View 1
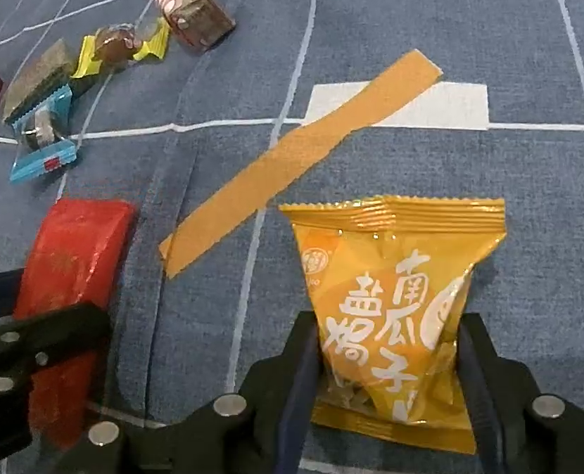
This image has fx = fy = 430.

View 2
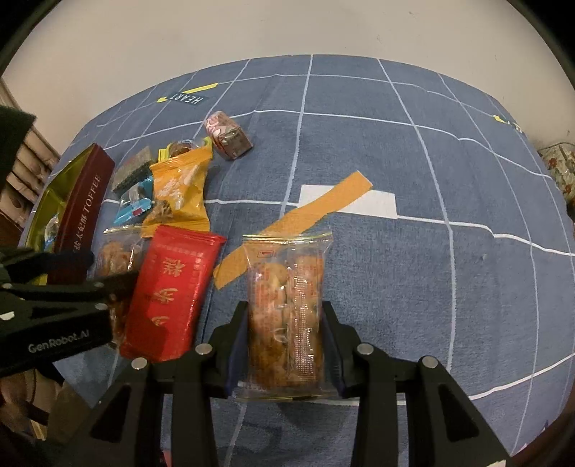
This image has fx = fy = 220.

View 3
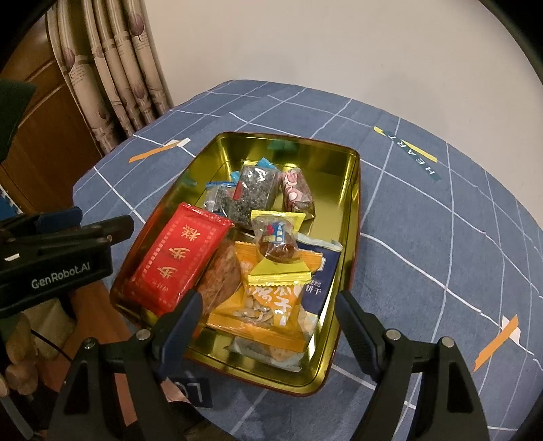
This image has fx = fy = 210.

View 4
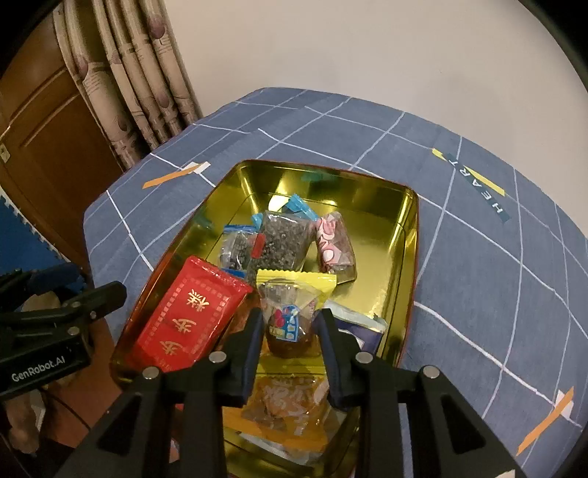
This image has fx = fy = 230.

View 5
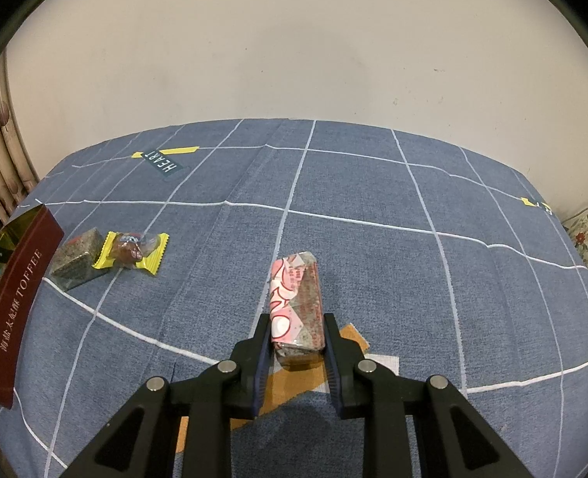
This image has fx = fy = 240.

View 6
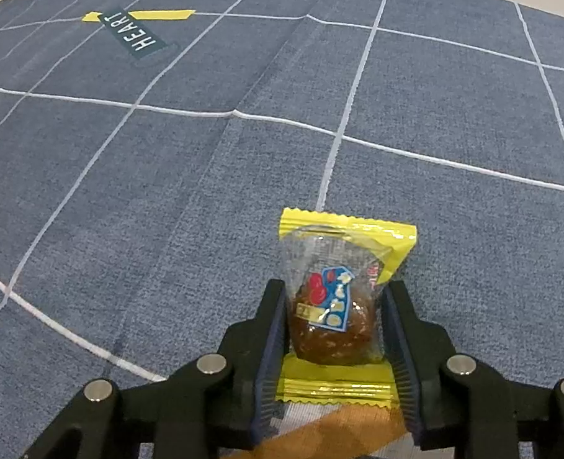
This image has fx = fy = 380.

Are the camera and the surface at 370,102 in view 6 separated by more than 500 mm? No.
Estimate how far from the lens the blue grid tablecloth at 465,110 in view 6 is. Roughly 181 mm.
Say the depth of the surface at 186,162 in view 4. Roughly 330 mm.
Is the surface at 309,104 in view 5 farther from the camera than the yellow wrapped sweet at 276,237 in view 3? Yes.
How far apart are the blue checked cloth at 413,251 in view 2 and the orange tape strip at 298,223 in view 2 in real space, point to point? Roughly 82 mm.
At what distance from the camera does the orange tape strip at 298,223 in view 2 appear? Roughly 151 mm.
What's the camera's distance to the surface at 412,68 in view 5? Roughly 263 mm.
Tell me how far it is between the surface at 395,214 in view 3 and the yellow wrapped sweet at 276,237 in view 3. Roughly 165 mm.
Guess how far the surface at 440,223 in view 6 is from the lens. Roughly 143 mm.
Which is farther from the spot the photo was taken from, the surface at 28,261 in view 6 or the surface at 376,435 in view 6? The surface at 28,261 in view 6.
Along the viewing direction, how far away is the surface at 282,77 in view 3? Roughly 459 mm.
